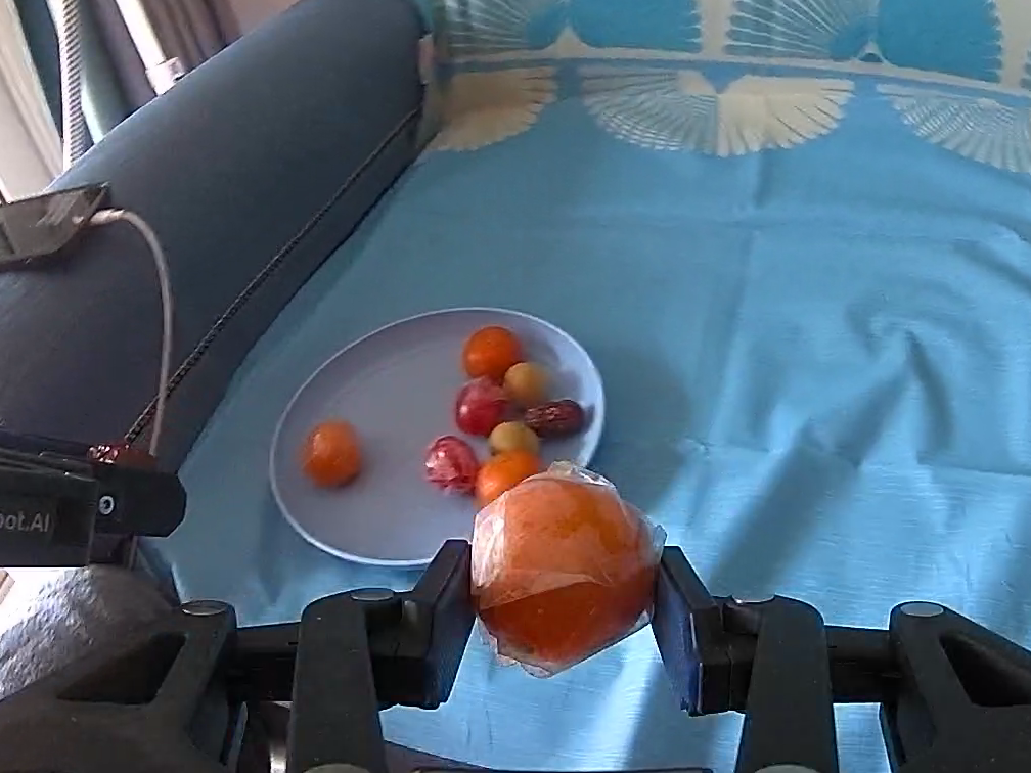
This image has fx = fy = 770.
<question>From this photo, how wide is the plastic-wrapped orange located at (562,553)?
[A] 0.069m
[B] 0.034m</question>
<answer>B</answer>
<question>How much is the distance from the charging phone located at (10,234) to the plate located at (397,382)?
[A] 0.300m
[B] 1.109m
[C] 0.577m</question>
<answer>A</answer>
